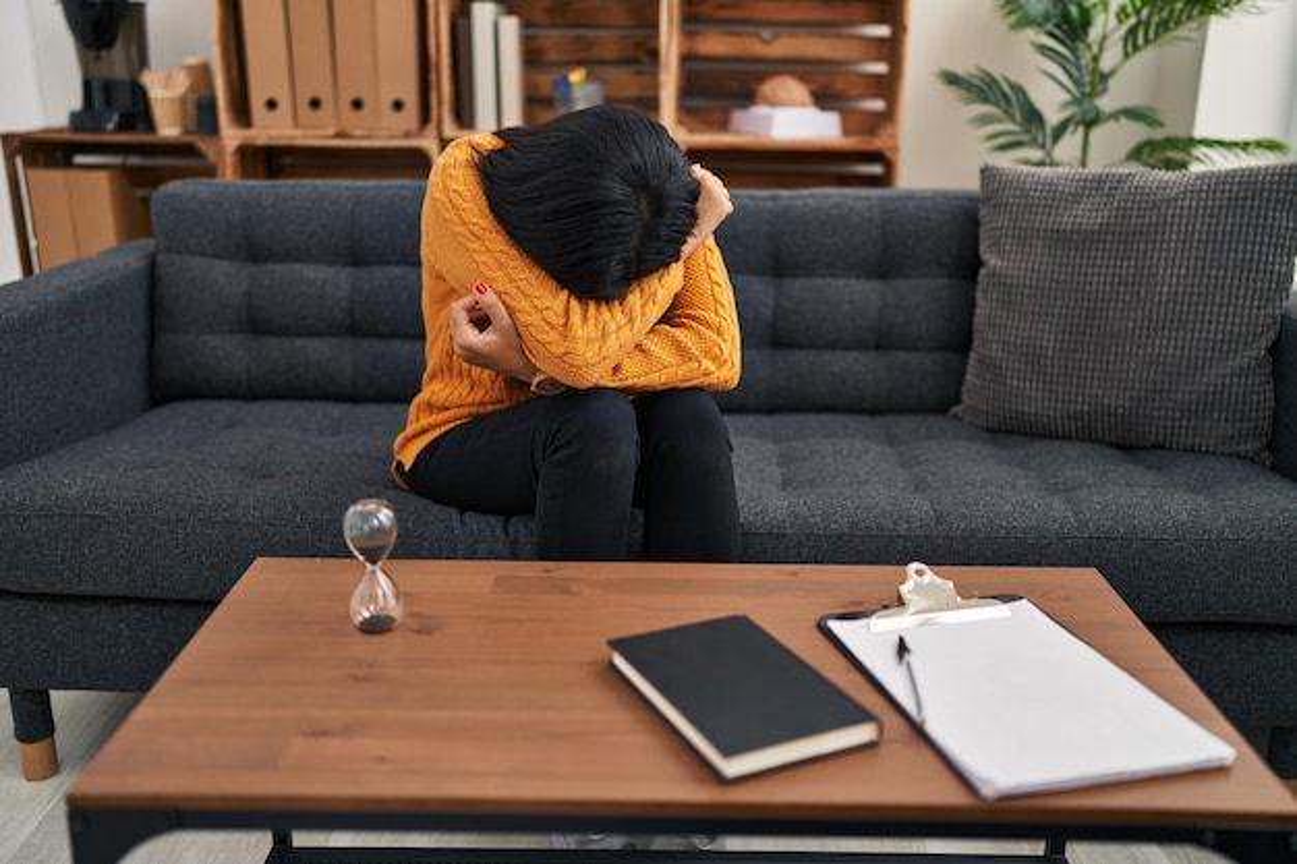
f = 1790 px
### What's the distance from my viewpoint to the hourglass at 373,554?
153 centimetres

### Find the distance between the black notebook at 742,695 and the clipboard at 1018,695.
22 centimetres

### how far away is the clipboard at 1018,695 from the camera in this shot
142 centimetres

### Looking from the camera, how much further away is pixel 1208,282 than the black notebook at 742,695?
83 centimetres

### Distance from camera: which is greater, pixel 661,508 or the pen at 912,680?
Pixel 661,508

